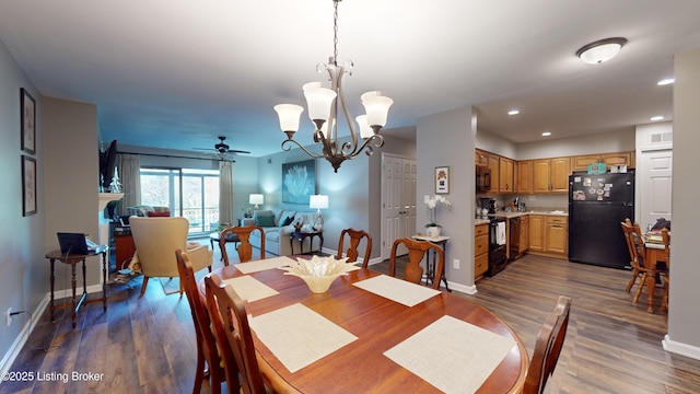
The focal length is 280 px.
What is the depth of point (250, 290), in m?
1.725
